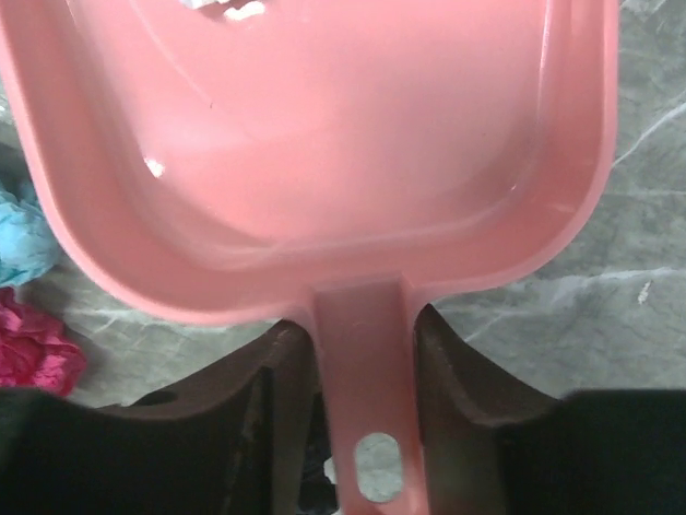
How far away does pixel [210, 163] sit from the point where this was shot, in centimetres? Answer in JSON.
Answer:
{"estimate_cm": 13.8}
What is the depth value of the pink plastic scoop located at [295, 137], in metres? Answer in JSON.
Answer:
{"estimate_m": 0.135}
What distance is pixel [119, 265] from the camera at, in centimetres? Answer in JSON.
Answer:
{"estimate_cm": 12.3}
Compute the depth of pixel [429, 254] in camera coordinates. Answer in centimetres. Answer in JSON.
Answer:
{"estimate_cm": 14.0}
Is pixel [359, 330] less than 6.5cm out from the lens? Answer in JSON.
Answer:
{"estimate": false}
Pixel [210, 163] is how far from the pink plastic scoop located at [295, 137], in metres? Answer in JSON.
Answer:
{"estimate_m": 0.025}
